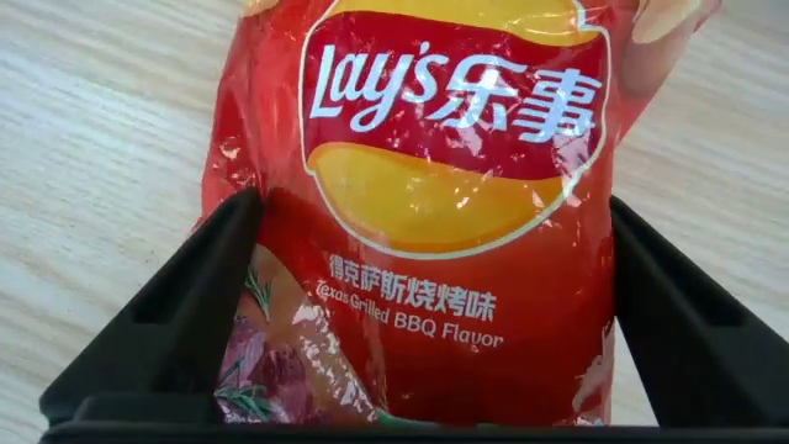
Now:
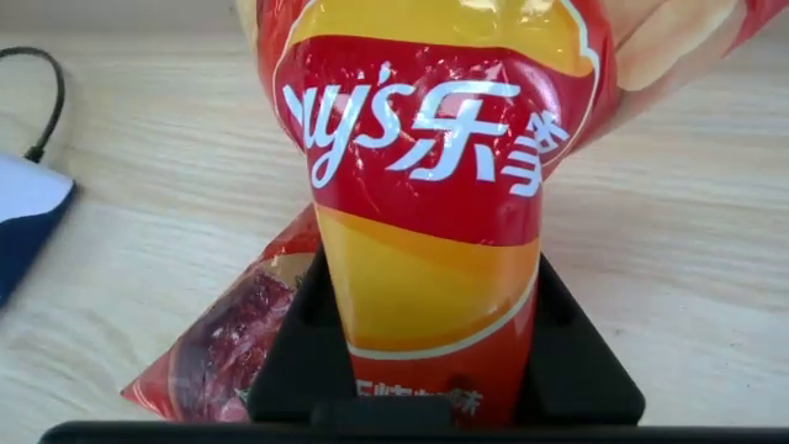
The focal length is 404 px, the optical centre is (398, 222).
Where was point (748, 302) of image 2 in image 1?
hidden
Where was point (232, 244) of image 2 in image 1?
[22, 78]
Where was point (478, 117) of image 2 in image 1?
moved
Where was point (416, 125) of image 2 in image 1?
moved
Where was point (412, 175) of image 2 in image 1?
moved
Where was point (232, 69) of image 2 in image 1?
out of view
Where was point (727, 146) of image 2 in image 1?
[660, 91]
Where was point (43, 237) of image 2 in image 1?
out of view
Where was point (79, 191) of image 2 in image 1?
out of view
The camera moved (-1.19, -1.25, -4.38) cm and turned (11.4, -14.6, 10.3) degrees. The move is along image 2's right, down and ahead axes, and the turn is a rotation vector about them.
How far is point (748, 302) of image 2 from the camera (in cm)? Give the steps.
Match in image 1: hidden, so can't triangulate
Depth by eye ≈ 17.9 cm
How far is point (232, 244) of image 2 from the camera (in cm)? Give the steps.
Match in image 1: (22, 78)
Lens distortion: too large to triangulate
Depth by eye ≈ 25.5 cm
